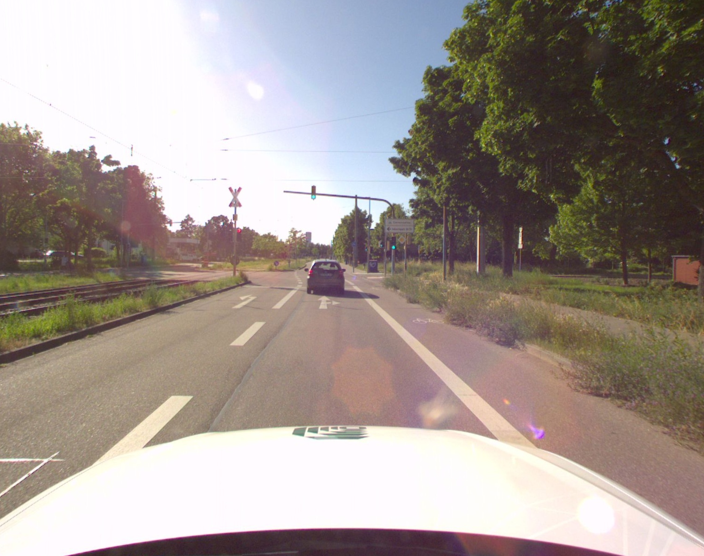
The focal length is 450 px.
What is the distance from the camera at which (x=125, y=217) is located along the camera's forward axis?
60883mm

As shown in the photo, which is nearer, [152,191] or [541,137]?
[541,137]

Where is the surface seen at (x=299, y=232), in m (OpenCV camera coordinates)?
(-8.20, -6.90, 68.31)

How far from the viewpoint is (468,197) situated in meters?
19.7

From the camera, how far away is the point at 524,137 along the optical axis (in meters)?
10.7

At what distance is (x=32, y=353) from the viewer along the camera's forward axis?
7036 mm

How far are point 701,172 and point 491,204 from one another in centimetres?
830

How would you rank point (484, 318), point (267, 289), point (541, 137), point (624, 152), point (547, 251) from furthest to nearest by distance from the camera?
1. point (547, 251)
2. point (267, 289)
3. point (624, 152)
4. point (541, 137)
5. point (484, 318)

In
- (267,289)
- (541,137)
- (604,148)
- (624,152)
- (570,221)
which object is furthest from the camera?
(570,221)

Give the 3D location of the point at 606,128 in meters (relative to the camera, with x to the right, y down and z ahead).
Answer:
(5.49, -3.21, 10.02)

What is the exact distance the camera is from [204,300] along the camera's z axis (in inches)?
623

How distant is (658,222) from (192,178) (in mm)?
28477

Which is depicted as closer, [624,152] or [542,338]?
[542,338]

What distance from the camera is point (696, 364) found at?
14.8 ft

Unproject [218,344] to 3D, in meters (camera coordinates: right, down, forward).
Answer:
(-2.43, 1.18, 8.06)

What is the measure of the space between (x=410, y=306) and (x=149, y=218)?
5531 cm

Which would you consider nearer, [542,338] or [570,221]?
[542,338]

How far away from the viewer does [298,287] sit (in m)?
24.1

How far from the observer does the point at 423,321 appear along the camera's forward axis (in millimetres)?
11301

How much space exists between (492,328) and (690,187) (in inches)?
253

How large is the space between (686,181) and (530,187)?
419 cm

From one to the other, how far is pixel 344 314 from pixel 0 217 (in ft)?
174

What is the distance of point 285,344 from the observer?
8.32 meters
